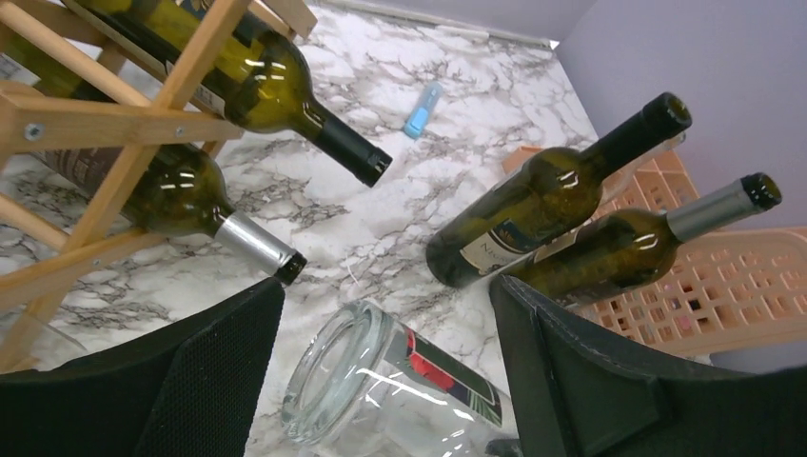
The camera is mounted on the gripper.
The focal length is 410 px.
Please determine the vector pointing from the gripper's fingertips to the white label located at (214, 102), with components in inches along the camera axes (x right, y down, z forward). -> (-4.9, -4.3, 5.2)
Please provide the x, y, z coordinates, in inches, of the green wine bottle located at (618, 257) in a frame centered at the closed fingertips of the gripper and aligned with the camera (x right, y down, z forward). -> (7.7, 0.1, 8.5)
